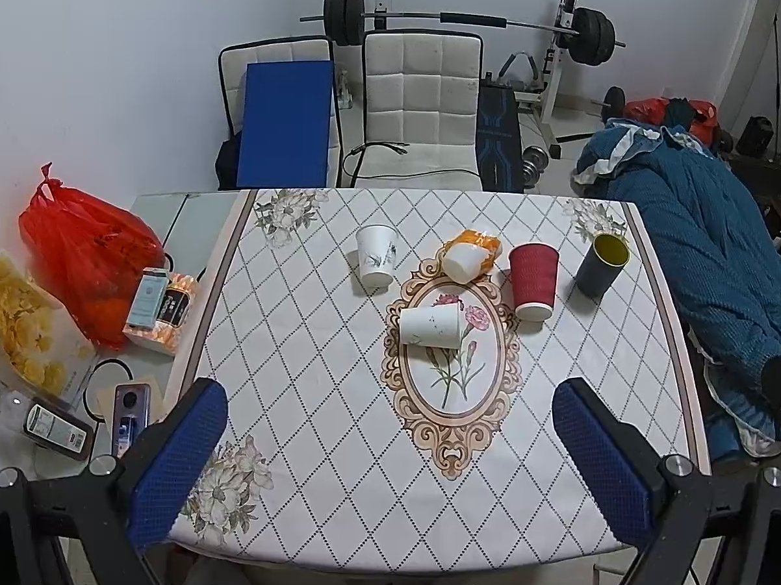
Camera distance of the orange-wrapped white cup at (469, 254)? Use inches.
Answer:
The range from the camera to the orange-wrapped white cup at (469, 254) is 24.5 inches.
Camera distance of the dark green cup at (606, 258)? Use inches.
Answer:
The range from the camera to the dark green cup at (606, 258) is 23.6 inches.
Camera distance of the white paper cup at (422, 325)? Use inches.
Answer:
The range from the camera to the white paper cup at (422, 325) is 21.9 inches.
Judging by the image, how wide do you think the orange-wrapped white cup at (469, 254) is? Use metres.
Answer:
To fit around the orange-wrapped white cup at (469, 254), the fingers should spread 0.073 metres.
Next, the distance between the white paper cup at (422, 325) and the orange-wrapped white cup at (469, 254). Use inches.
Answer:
A straight line from the white paper cup at (422, 325) to the orange-wrapped white cup at (469, 254) would be 5.7 inches long.
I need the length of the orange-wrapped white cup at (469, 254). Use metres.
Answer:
The longest side of the orange-wrapped white cup at (469, 254) is approximately 0.102 metres.
